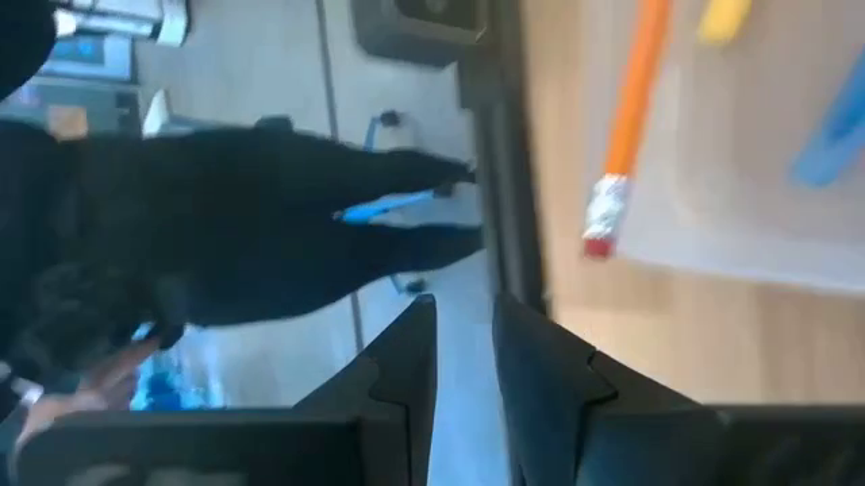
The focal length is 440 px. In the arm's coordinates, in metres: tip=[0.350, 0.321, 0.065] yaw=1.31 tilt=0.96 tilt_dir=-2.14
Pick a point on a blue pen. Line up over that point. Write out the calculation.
Blue pen: pixel (825, 146)
Spot straight below the gripper: (627, 281)
Gap right in the image: about 0.051 m
Gap up in the image: about 0.043 m
Image right, in the arm's axes = (cos(yaw), sin(yaw)) = (cos(1.31), sin(1.31)) = (0.258, 0.966)
Image up, in the arm's axes = (-sin(yaw), cos(yaw)) = (-0.966, 0.258)
Move = gap right * image right + gap up * image up = 0.051 * (0.258, 0.966) + 0.043 * (-0.966, 0.258) = (-0.028, 0.060) m
Target = tip + move = (0.350, 0.321) + (-0.028, 0.060) = (0.322, 0.381) m
Length of the move = sqrt((-0.028)^2 + 0.060^2) = 0.066 m
Lined up already (within 0.02 m)? 0.066 >= 0.02, so no
